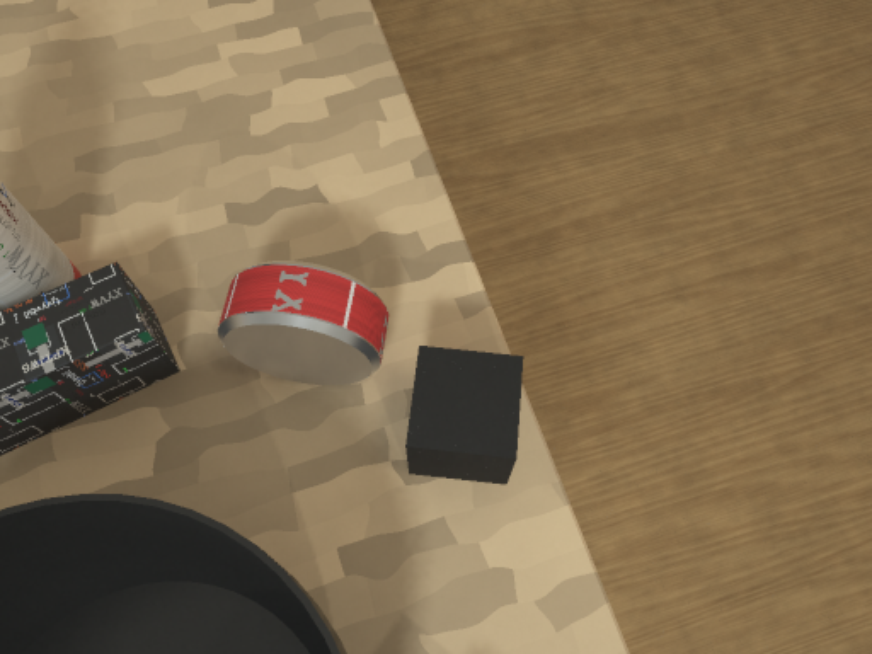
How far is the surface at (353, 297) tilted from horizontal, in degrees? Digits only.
42
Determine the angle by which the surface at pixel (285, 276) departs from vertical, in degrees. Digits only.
84
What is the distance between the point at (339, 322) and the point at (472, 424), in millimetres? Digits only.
80
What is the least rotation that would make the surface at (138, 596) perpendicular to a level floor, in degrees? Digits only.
90
